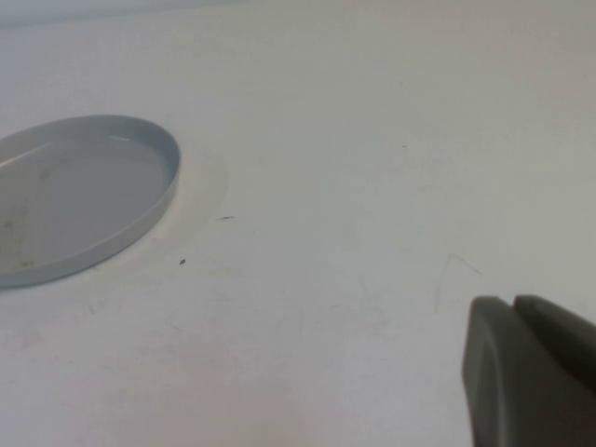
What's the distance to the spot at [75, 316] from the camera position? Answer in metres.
about 0.31 metres

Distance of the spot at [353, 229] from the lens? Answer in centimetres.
about 35 centimetres

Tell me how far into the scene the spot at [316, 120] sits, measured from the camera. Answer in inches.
about 18 inches

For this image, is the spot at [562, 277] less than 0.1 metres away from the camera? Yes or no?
no

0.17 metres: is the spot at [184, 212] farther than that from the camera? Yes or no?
yes

